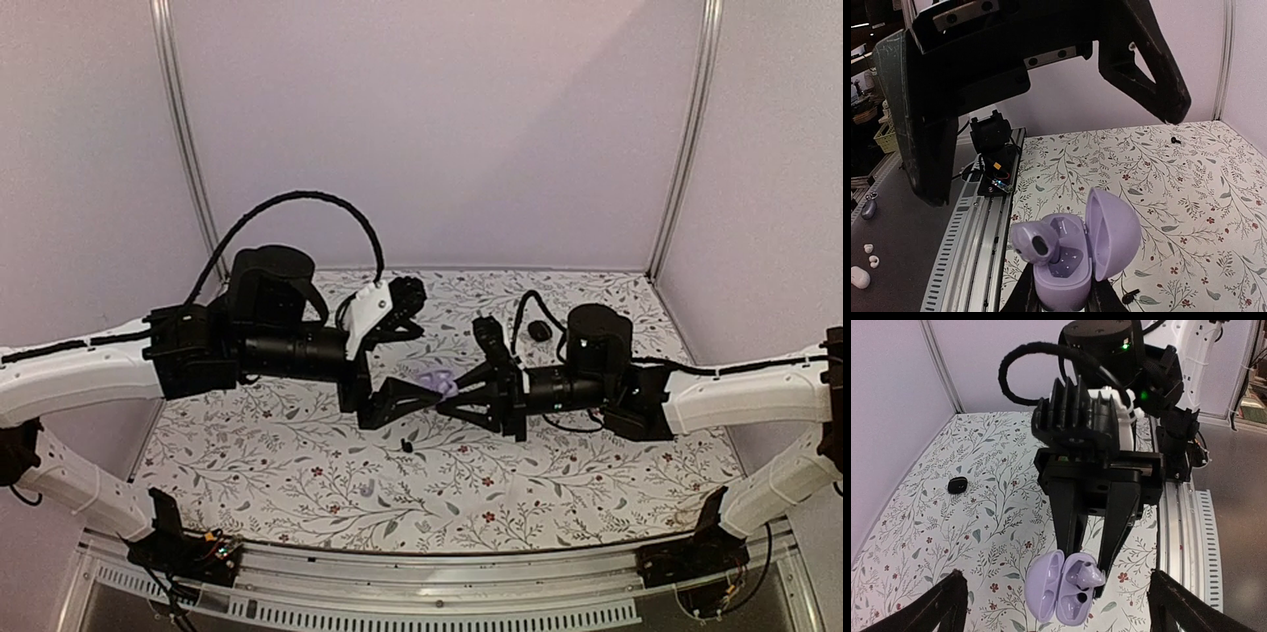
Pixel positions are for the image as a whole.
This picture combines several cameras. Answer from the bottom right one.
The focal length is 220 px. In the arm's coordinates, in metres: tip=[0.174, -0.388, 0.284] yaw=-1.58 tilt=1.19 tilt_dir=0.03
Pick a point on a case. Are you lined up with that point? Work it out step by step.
Case: at (1059, 586)
Where the gripper would land, going straight down: (1063, 598)
Offset right in the picture ≈ -0.002 m
Offset up in the picture ≈ 0.007 m
Picture right, in the arm's axes = (cos(yaw), sin(yaw)) = (cos(-1.58), sin(-1.58)) = (-0.009, -1.000)
Picture up, in the arm's axes = (-sin(yaw), cos(yaw)) = (1.000, -0.009)
Move = offset right · picture right + offset up · picture up = -0.002 · (-0.009, -1.000) + 0.007 · (1.000, -0.009) = (0.007, 0.002) m
Target = tip + move = (0.174, -0.388) + (0.007, 0.002) = (0.181, -0.386) m
Length of the move = √(0.007² + 0.002²) = 0.007 m
Lined up (within 0.02 m)? 0.007 < 0.02, so yes
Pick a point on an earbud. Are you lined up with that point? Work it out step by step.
Earbud: at (1088, 577)
Where the gripper would land, going straight down: (1063, 598)
Offset right in the picture ≈ 0.016 m
Offset up in the picture ≈ 0.011 m
Picture right, in the arm's axes = (cos(yaw), sin(yaw)) = (cos(-1.58), sin(-1.58)) = (-0.009, -1.000)
Picture up, in the arm's axes = (-sin(yaw), cos(yaw)) = (1.000, -0.009)
Move = offset right · picture right + offset up · picture up = 0.016 · (-0.009, -1.000) + 0.011 · (1.000, -0.009) = (0.011, -0.016) m
Target = tip + move = (0.174, -0.388) + (0.011, -0.016) = (0.185, -0.404) m
Length of the move = √(0.011² + (-0.016)²) = 0.019 m
Lined up (within 0.02 m)? 0.019 < 0.02, so yes
